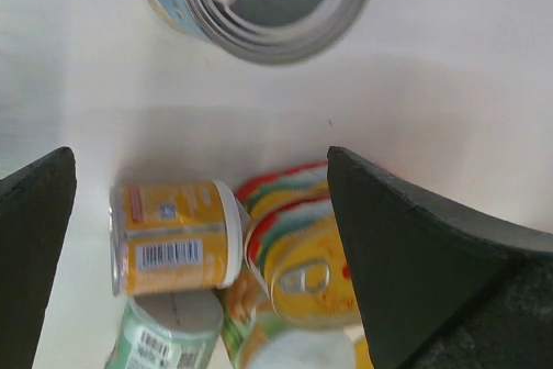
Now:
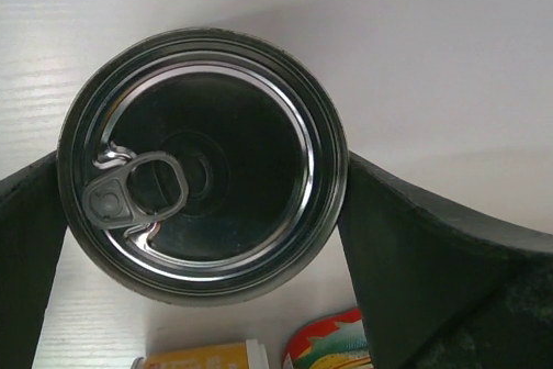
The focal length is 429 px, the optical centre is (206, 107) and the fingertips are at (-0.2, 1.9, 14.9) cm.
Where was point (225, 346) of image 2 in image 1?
[193, 182]
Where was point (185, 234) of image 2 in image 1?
[251, 0]
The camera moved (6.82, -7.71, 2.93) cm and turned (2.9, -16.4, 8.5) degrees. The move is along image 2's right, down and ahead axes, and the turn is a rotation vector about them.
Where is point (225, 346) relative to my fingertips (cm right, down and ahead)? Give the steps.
Same point in image 1: (193, 182)
Lens distortion: small
Without the rotation = (193, 182) rotated by (-2.9, 16.4, -8.5) degrees = (332, 200)
Shift in y = 200 - 346 = -146 px
Pixels from centre = 200 - 107 = 93 px
Depth = (focal length · move down - pixels from centre · move ahead) / shift = (429 · (-7.71) - 93 · 2.93) / (-146) = (-3307.59 - 272.49) / (-146) = -3580.08 / (-146) = 24.5 cm
Right of the camera ≈ 1.1 cm
Down from the camera ≈ 13.8 cm
From the fingertips = (right, down, depth) - fingertips = (1.1, 13.8, 24.5) - (-0.2, 1.9, 14.9) = (1.3, 11.9, 9.6) cm
Is that point where the fingertips would close? no
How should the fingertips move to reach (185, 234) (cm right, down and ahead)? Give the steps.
Same point in image 1: (251, 0)
Lens distortion: small
Without the rotation = (251, 0) rotated by (-2.9, 16.4, -8.5) degrees = (365, 1)
Shift in y = 1 - 234 = -233 px
Pixels from centre = 1 - 107 = -106 px
Depth = (focal length · move down - pixels from centre · move ahead) / shift = (429 · (-7.71) - (-106) · 2.93) / (-233) = (-3307.59 - (-310.58)) / (-233) = -2997.01 / (-233) = 12.9 cm
Right of the camera = (x - centre x) · depth / focal length = (185 - 206) · 12.9 / 429 = -0.6 cm
Down from the camera = (y - centre y) · depth / focal length = (234 - 107) · 12.9 / 429 = 3.8 cm
From the fingertips = (right, down, depth) - fingertips = (-0.6, 3.8, 12.9) - (-0.2, 1.9, 14.9) = (-0.4, 1.9, -2.0) cm
Is that point where the fingertips would close? maybe
